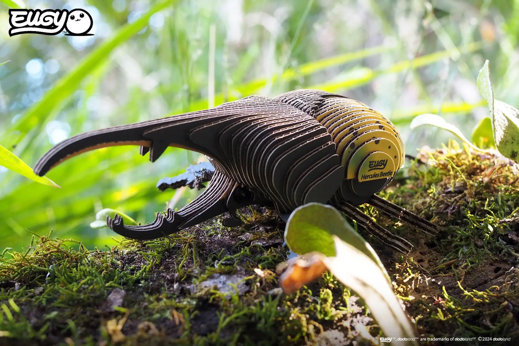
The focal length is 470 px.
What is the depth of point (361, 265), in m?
0.134
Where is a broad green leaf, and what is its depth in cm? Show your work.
Pixel: (321, 231)
Edge pixels: (288, 220), (385, 269)
Span in the image = √((385 - 288)² + (269 - 220)²) = 109 px
Physical span ≈ 3.1 cm
Distance = focal length × physical span / span in the image = 470 × 3.1 / 109 = 13.4 cm
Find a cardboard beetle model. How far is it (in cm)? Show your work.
Pixel: (268, 158)
Edge pixels: (46, 155), (402, 161)
Span in the image = √((402 - 46)² + (161 - 155)²) = 356 px
Physical span ≈ 12.8 cm
Distance = focal length × physical span / span in the image = 470 × 12.8 / 356 = 16.9 cm
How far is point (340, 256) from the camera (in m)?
0.135
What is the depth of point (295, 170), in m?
0.165
